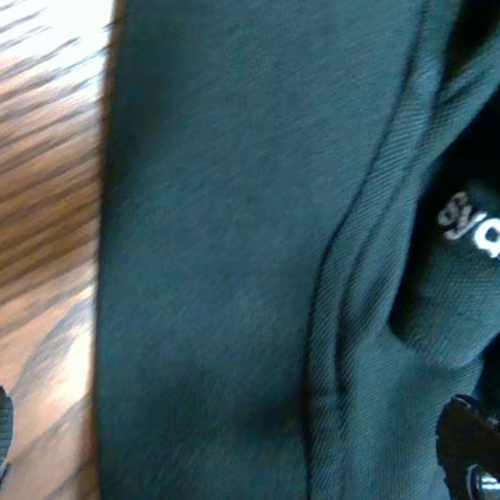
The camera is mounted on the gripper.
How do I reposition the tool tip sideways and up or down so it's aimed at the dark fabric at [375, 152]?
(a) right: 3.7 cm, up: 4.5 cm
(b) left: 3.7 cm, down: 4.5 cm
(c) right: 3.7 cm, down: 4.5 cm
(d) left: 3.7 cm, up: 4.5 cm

a

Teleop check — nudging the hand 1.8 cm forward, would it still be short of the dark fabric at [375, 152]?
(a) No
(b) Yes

b

